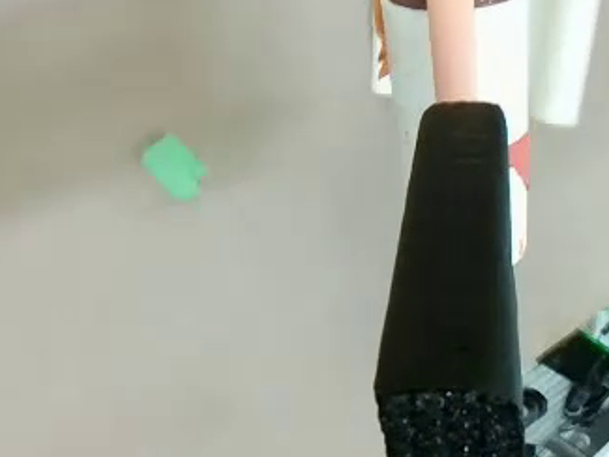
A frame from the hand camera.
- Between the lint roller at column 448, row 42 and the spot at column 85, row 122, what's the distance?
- 18.4 centimeters or so.
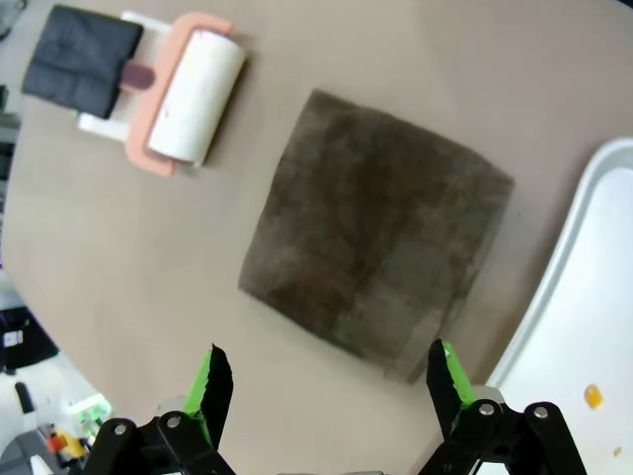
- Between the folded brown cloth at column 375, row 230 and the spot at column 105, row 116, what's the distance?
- 22.8 centimeters or so.
